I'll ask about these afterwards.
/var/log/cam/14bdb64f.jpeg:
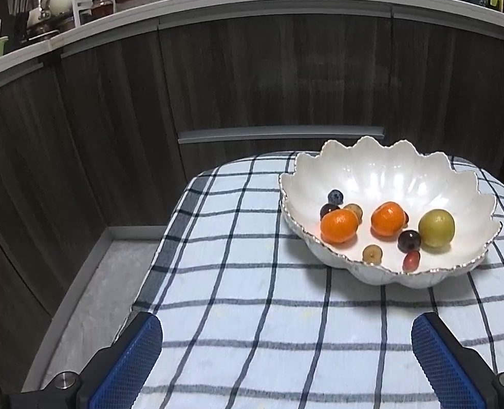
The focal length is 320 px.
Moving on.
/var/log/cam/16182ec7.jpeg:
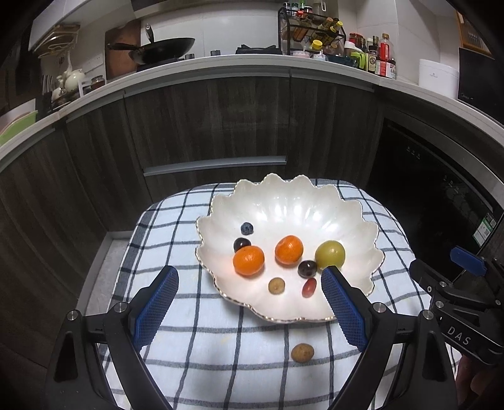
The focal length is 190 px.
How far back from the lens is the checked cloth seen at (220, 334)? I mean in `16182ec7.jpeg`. 8.6 in
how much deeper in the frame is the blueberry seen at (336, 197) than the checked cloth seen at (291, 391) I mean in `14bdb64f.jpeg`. 7.8 in
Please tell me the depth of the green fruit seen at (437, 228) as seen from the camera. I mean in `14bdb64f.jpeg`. 12.7 in
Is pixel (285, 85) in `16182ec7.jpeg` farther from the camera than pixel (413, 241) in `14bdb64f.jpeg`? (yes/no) yes
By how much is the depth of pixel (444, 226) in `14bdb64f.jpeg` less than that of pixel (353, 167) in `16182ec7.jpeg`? 17.6 in
